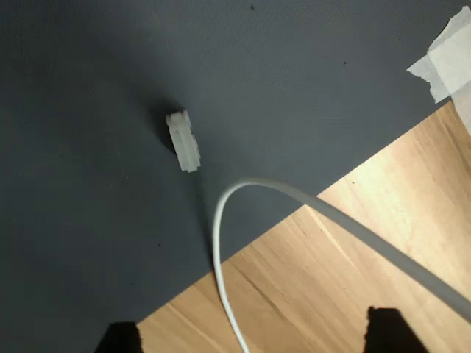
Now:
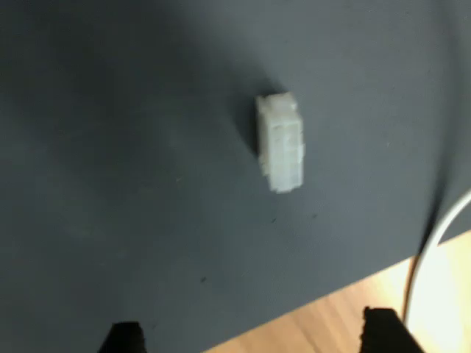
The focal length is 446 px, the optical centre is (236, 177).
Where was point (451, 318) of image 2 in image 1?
[344, 245]
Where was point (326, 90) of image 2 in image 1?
[210, 103]
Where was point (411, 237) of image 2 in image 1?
[296, 191]
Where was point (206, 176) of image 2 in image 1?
[145, 172]
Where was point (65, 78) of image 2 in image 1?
[40, 124]
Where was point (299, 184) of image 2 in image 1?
[199, 164]
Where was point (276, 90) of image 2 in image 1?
[176, 109]
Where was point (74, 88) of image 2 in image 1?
[47, 129]
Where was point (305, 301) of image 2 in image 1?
[235, 249]
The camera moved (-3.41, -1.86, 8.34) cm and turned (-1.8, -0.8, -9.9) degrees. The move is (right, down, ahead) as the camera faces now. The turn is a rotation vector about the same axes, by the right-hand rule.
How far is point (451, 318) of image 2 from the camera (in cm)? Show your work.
Same point in image 1: (344, 245)
Lens distortion: small
Corrected for the turn = (344, 245) rotated by (1.8, 0.8, 9.9) degrees = (338, 249)
Disparity in x = 338 - 451 = -113 px
Pixels from centre = 338 - 236 = 102 px
Depth = (focal length * move right - pixels from centre * move ahead) / disparity = (446 * (-3.41) - 102 * 8.34) / (-113) = (-1520.86 - 850.68) / (-113) = -2371.54 / (-113) = 21.0 cm
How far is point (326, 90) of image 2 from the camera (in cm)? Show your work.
Same point in image 1: (210, 103)
Lens distortion: small
Corrected for the turn = (210, 103) rotated by (1.8, 0.8, 9.9) degrees = (230, 86)
Disparity in x = 230 - 326 = -96 px
Pixels from centre = 230 - 236 = -6 px
Depth = (focal length * move right - pixels from centre * move ahead) / disparity = (446 * (-3.41) - (-6) * 8.34) / (-96) = (-1520.86 - (-50.04)) / (-96) = -1470.82 / (-96) = 15.3 cm
